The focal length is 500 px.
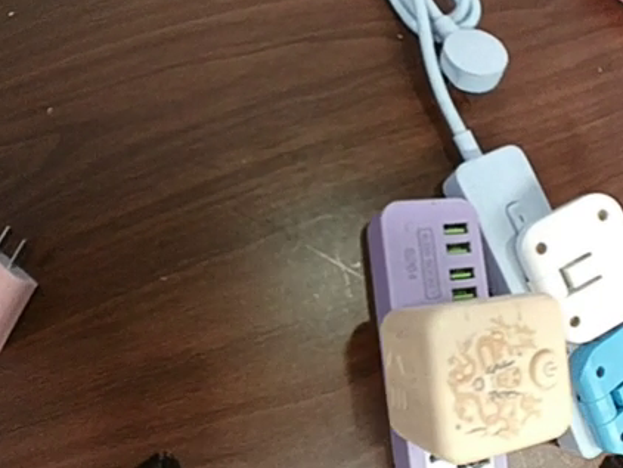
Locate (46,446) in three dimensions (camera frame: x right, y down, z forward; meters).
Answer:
(-0.140, 0.108, 0.219)

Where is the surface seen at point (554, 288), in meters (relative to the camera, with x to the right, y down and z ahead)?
(0.114, 0.026, 0.214)

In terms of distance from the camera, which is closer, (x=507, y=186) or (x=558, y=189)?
(x=507, y=186)

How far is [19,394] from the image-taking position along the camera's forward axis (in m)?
0.222

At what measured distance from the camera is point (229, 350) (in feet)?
0.782

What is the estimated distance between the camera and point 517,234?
0.234m

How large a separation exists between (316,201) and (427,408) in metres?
0.130

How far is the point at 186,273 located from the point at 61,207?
0.258ft

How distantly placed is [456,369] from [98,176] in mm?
201

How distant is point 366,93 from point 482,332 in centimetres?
16.3

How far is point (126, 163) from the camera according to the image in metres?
0.251

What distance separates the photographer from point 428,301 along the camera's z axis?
22.0cm

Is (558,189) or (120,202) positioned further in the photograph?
(558,189)

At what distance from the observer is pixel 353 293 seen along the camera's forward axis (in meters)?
0.249

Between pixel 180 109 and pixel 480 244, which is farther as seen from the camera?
pixel 180 109

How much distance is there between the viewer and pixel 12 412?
220mm

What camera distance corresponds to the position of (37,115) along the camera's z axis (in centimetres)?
25.1

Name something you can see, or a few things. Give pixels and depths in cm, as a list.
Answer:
- purple plastic power strip (418, 263): 22.3 cm
